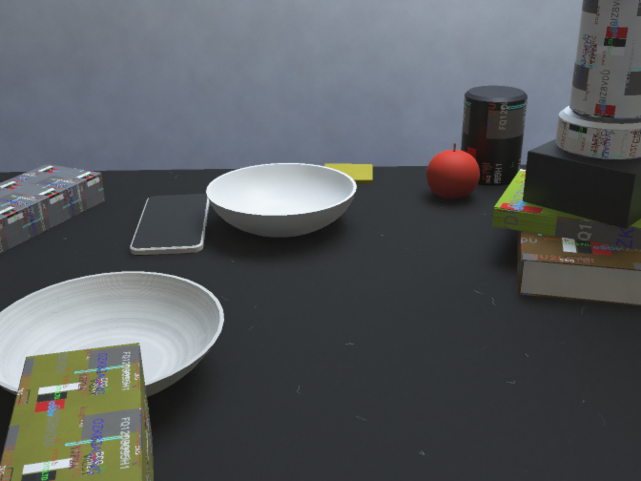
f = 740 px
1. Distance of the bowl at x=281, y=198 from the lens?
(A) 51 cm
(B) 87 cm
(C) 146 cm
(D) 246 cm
(B)
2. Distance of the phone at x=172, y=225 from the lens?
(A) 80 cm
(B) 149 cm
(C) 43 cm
(A)
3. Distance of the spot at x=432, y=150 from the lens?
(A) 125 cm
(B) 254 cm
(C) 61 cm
(A)
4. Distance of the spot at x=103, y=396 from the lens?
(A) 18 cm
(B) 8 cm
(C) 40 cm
(C)
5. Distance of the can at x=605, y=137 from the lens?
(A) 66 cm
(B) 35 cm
(A)
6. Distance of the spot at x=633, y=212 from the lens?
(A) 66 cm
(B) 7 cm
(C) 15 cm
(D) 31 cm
(A)
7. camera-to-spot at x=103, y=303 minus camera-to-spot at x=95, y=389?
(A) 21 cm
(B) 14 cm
(A)
